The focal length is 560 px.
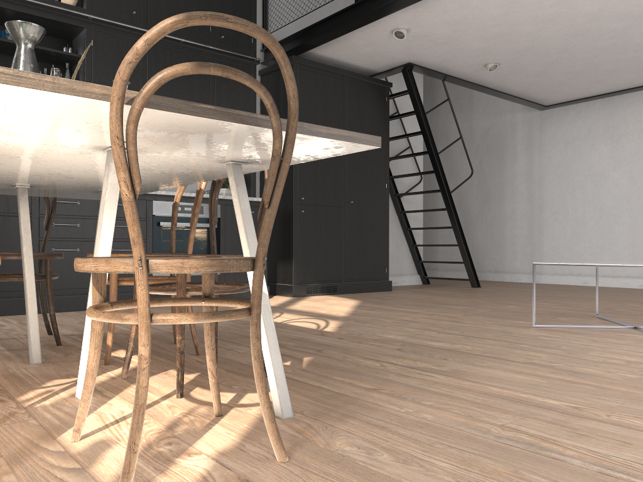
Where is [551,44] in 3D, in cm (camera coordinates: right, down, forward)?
(223, -195, 540)

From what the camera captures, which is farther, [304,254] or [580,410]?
[304,254]

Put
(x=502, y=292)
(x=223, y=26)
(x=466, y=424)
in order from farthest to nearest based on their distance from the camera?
(x=502, y=292) > (x=466, y=424) > (x=223, y=26)

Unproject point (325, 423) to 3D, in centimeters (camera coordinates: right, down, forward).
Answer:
(1, 48, 150)

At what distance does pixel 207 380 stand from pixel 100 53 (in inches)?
138

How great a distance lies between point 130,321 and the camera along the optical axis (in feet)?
3.67

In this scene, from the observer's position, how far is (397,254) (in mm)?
7287

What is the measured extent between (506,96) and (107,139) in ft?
21.8

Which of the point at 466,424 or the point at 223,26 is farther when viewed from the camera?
the point at 466,424

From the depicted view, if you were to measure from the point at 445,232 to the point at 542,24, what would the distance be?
4628 mm

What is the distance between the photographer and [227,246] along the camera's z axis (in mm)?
4999

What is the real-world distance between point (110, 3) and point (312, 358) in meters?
3.68

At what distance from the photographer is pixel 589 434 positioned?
55.9 inches

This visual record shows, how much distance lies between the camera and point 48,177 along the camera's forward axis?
7.21 feet

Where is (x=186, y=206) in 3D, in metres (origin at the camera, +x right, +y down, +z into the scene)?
(-1.15, -0.33, 4.75)

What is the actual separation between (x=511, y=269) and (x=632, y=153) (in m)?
2.26

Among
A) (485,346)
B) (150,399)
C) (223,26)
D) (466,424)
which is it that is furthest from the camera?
(485,346)

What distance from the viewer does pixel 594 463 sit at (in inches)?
48.4

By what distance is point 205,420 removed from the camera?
153 centimetres

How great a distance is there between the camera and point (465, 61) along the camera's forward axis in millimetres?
5889

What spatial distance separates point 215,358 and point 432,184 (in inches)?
326

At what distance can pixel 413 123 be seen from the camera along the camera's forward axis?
7.50 m

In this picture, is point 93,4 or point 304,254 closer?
point 93,4
